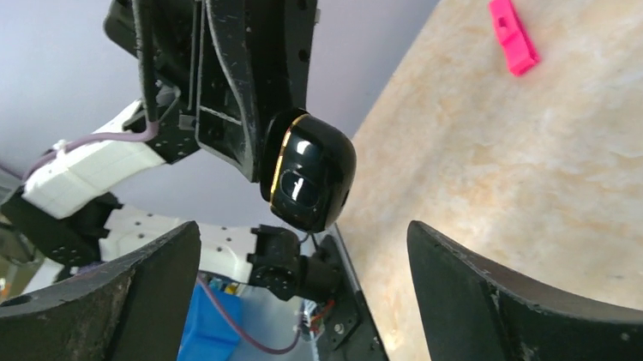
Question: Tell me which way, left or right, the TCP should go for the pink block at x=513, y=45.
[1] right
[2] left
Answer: [1]

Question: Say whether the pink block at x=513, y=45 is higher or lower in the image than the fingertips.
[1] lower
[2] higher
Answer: [2]

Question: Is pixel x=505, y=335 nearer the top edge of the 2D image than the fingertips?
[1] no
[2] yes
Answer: [1]

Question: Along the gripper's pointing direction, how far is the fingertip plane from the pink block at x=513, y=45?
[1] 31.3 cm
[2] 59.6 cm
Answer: [1]

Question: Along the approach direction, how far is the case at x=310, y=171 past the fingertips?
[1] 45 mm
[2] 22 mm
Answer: [2]

